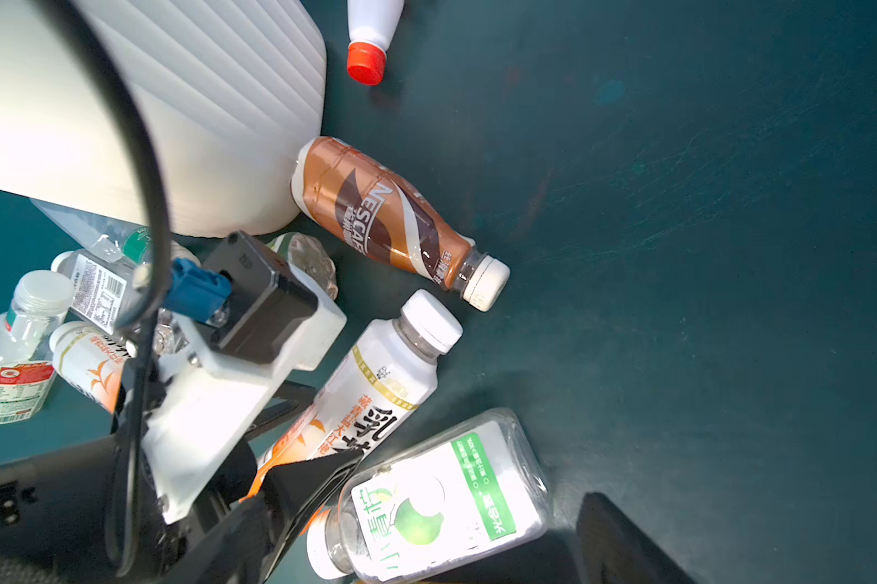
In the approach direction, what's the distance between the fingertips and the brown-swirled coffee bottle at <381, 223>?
Roughly 175 millimetres
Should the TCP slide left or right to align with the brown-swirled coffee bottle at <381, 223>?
Left
